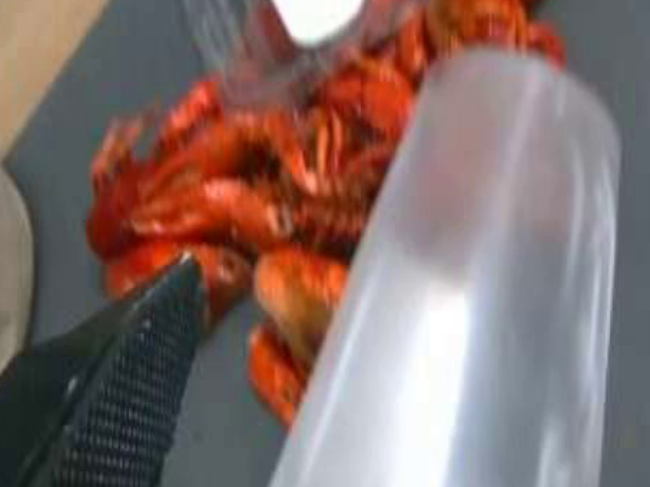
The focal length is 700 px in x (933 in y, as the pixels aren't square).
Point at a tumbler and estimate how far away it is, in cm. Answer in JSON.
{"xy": [457, 358], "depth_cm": 13.5}
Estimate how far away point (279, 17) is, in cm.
28.2
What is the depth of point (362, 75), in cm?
25.2
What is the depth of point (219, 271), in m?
0.26
